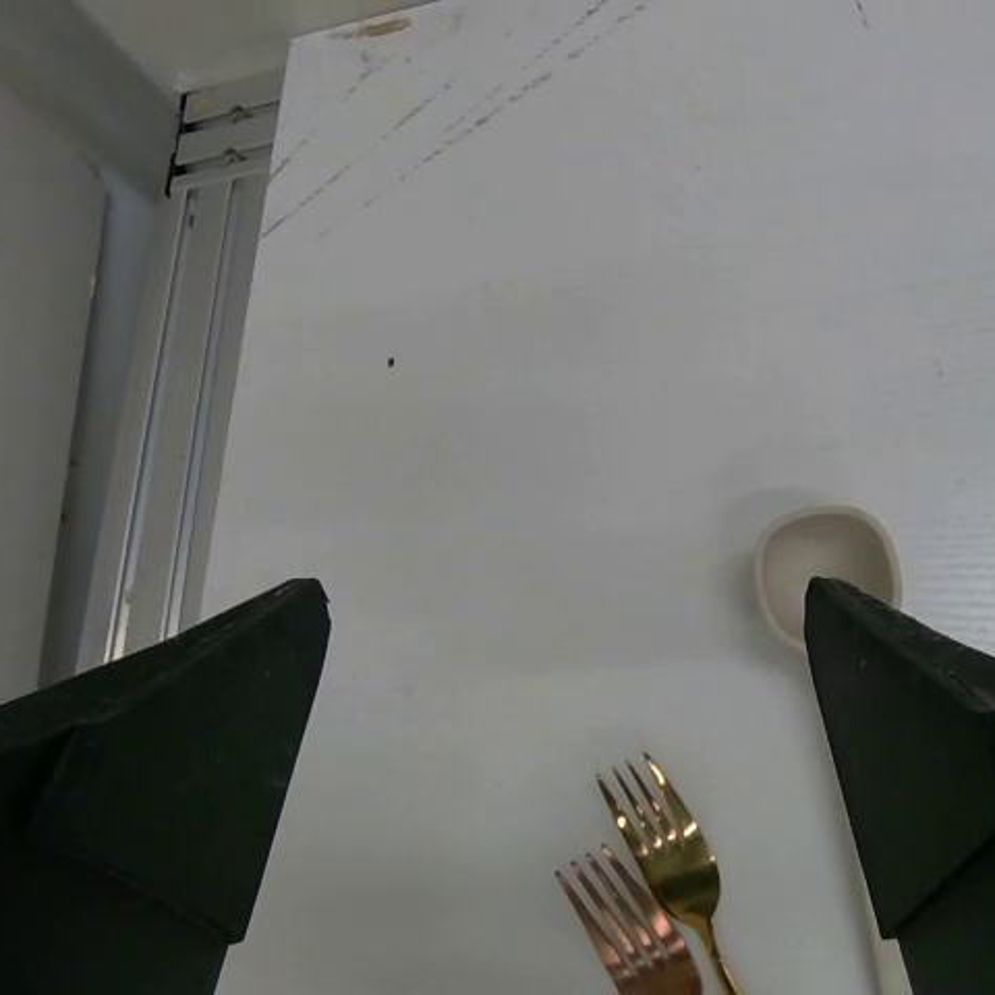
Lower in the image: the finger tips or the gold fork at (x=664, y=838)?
the gold fork at (x=664, y=838)
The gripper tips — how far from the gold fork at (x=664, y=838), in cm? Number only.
15.2
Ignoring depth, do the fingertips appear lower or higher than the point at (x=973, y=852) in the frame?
higher
